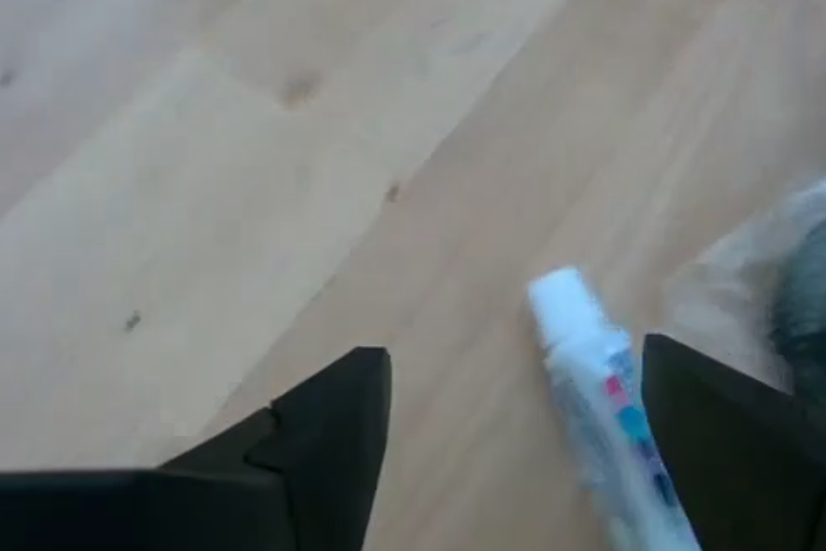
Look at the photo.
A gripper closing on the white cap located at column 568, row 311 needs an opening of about 0.7 in.
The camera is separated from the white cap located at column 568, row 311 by 5.8 in.
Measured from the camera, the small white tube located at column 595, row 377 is 5.4 in away.
